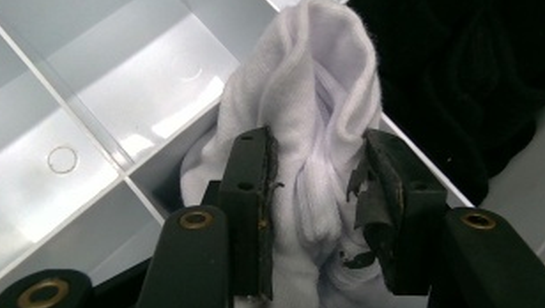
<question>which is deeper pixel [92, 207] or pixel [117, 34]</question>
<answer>pixel [117, 34]</answer>
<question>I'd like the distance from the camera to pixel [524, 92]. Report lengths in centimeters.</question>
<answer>9.5</answer>
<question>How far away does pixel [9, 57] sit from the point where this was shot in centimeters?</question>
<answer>14.7</answer>
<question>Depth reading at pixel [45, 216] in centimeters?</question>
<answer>14.6</answer>
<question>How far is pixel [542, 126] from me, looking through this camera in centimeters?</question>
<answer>11.9</answer>
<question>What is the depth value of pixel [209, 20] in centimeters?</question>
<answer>15.9</answer>
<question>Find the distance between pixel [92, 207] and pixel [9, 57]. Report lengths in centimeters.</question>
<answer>8.9</answer>
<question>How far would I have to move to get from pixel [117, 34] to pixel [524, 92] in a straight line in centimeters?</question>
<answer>15.0</answer>
